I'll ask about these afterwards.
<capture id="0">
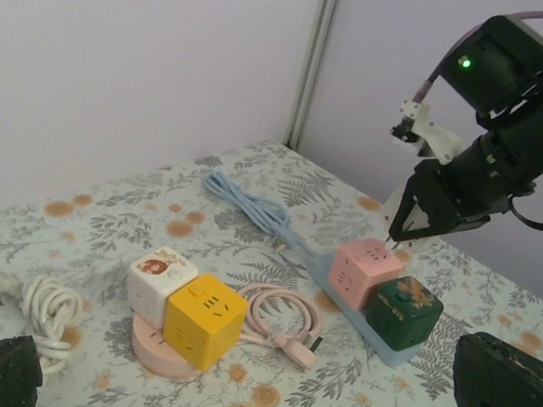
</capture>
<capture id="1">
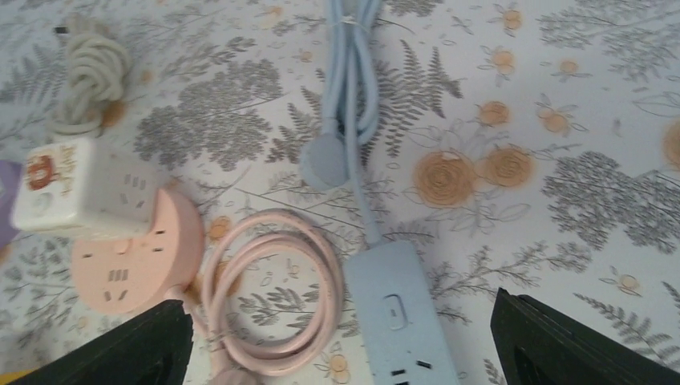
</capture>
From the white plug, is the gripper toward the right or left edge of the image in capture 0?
right
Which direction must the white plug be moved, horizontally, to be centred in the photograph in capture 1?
right
